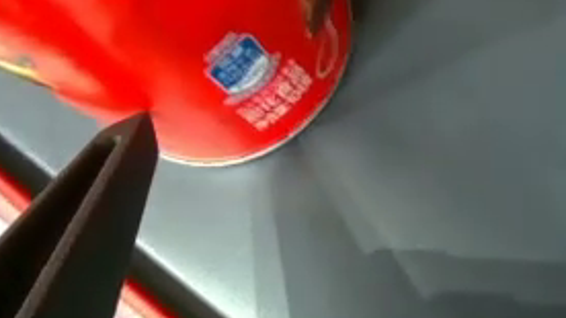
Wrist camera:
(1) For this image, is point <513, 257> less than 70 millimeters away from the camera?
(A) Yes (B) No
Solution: B
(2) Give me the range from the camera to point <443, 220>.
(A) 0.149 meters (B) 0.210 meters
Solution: A
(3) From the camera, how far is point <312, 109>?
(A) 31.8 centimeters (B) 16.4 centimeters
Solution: B
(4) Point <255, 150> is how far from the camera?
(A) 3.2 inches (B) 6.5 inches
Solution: B
